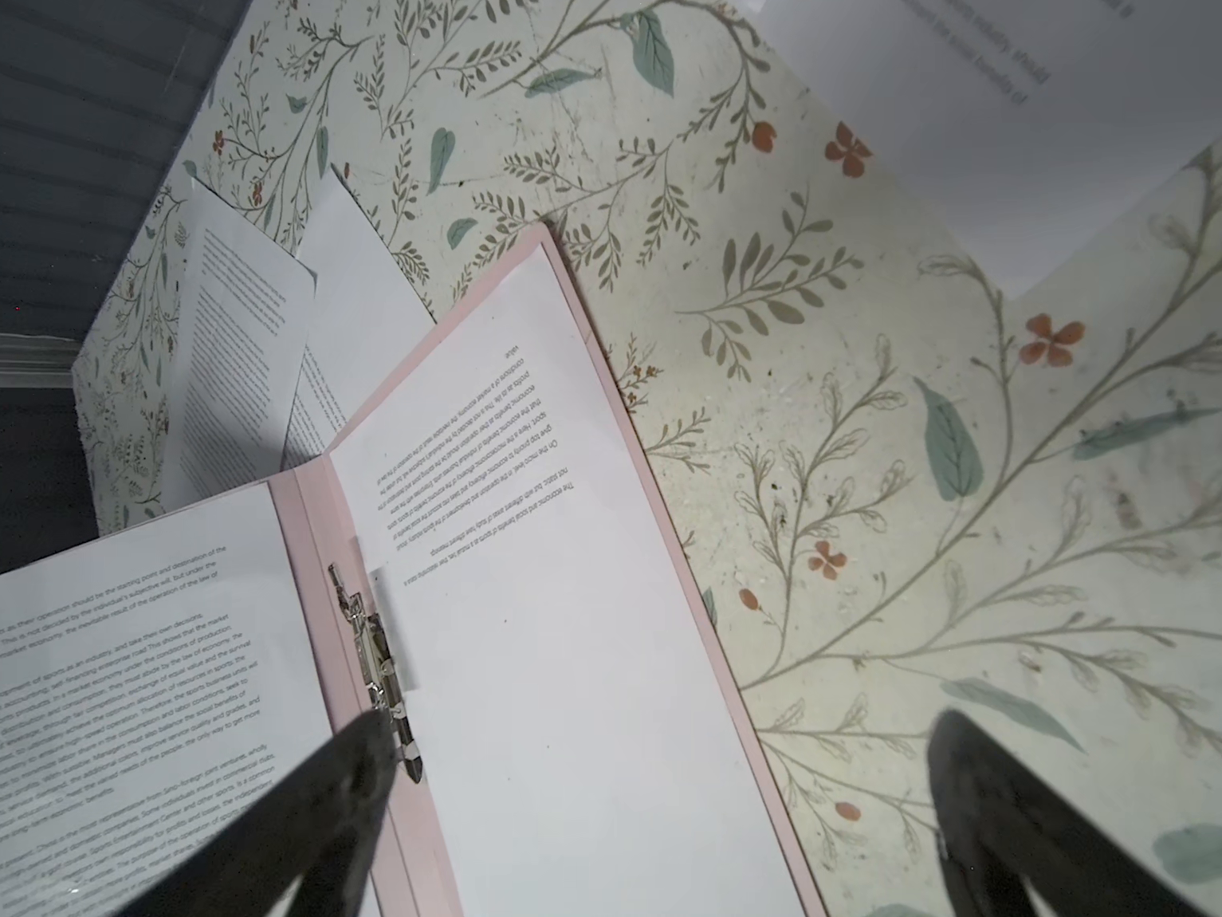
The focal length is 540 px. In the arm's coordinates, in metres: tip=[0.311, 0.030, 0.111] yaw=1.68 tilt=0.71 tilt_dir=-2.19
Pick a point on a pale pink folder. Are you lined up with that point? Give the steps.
Pale pink folder: pixel (412, 864)
Going straight down, the gripper lands at: (823, 589)
Offset right in the picture ≈ -0.248 m
Offset up in the picture ≈ -0.195 m
Picture right, in the arm's axes = (cos(yaw), sin(yaw)) = (cos(1.68), sin(1.68)) = (-0.109, 0.994)
Picture up, in the arm's axes = (-sin(yaw), cos(yaw)) = (-0.994, -0.109)
Move = offset right × picture right + offset up × picture up = -0.248 × (-0.109, 0.994) + (-0.195) × (-0.994, -0.109) = (0.221, -0.225) m
New position = tip + move = (0.311, 0.030) + (0.221, -0.225) = (0.532, -0.195) m
Distance to move = √(0.221² + (-0.225)²) = 0.315 m
Lined up (within 0.02 m)? 0.315 ≥ 0.02, so no
